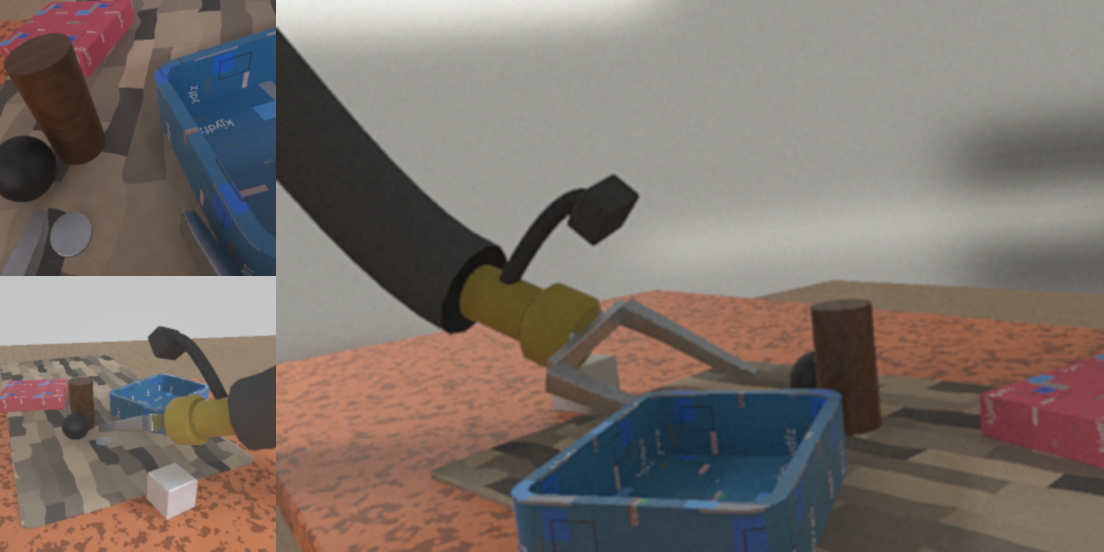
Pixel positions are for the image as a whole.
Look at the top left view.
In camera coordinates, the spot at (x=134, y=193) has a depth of 156 mm.
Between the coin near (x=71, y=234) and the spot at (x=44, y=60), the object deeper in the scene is the coin near (x=71, y=234).
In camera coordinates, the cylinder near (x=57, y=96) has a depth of 129 mm.
